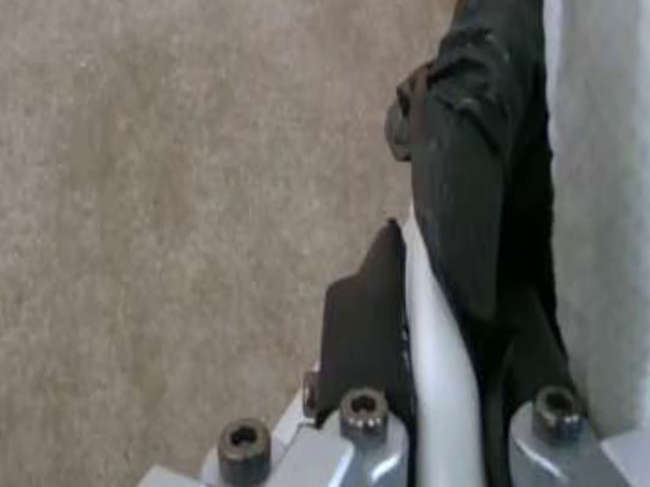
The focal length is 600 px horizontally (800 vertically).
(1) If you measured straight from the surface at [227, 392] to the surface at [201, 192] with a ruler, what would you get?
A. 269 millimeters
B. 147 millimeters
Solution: B
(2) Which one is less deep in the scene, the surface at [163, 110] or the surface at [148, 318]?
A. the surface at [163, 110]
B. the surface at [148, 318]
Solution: B
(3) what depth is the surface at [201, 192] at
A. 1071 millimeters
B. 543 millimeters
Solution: B
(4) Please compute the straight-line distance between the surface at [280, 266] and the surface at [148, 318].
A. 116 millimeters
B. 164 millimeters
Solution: A
